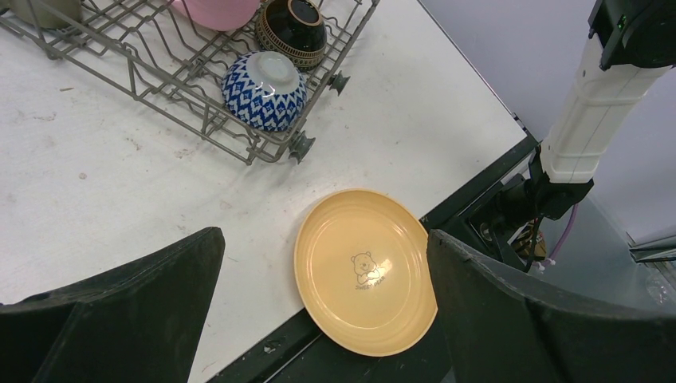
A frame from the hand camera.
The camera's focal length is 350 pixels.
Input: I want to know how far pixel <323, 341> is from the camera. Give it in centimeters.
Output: 38.0 centimeters
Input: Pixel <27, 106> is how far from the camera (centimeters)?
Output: 35.4 centimeters
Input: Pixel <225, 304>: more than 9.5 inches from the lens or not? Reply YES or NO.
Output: YES
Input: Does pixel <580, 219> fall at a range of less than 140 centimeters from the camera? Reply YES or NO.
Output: YES
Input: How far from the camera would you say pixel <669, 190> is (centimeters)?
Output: 65.8 centimeters
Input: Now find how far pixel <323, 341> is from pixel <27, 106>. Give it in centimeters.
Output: 39.9 centimeters
